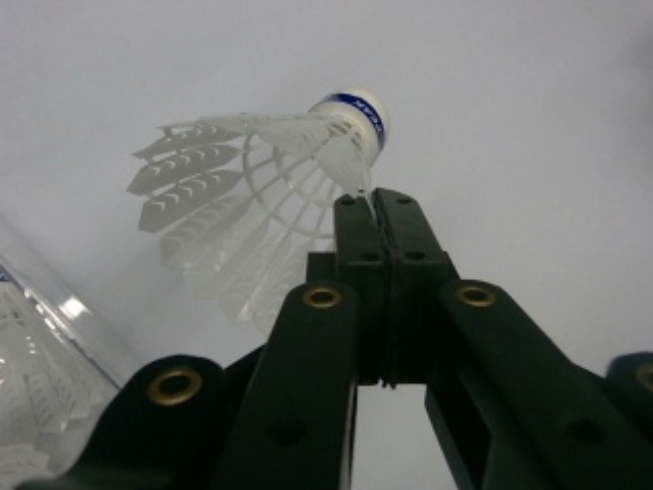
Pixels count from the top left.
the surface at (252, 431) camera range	5.2 cm
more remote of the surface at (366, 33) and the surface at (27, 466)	The surface at (366, 33)
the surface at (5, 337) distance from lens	17.7 cm
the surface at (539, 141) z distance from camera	28.9 cm
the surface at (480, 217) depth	26.6 cm
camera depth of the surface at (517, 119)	29.2 cm
